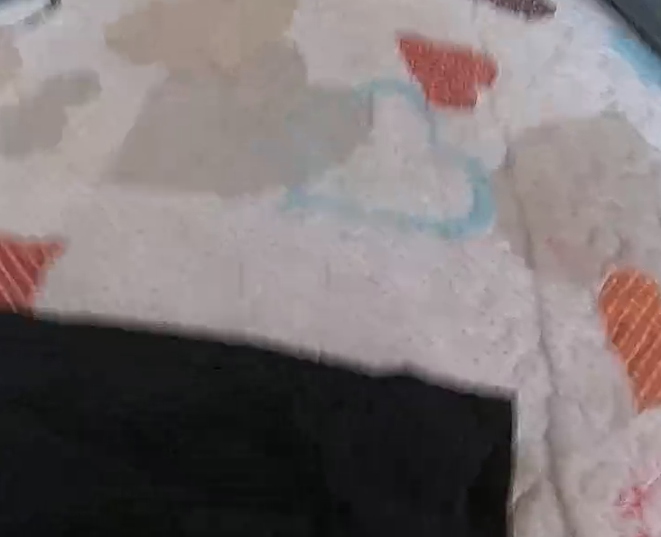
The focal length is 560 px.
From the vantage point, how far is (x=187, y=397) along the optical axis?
0.489 ft

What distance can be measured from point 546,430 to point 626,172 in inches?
5.60

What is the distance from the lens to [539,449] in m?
0.153

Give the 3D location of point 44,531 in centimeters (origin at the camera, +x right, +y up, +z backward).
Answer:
(-7.9, -6.9, -12.5)

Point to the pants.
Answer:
[47, 481]

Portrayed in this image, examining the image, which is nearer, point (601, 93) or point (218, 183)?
point (218, 183)

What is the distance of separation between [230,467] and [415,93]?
19.6 cm

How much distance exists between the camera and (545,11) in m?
0.315

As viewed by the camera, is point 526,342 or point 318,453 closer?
point 318,453

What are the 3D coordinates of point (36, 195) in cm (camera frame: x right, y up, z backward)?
(-12.7, 3.9, -22.3)

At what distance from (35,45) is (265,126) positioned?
20.3cm

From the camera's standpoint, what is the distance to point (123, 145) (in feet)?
0.785

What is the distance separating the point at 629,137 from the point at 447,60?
0.100 m

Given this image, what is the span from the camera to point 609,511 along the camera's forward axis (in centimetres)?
13.9

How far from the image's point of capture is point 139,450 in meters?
0.140

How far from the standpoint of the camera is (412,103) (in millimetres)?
254

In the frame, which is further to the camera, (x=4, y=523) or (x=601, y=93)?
(x=601, y=93)

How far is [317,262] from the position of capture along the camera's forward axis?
0.195 m
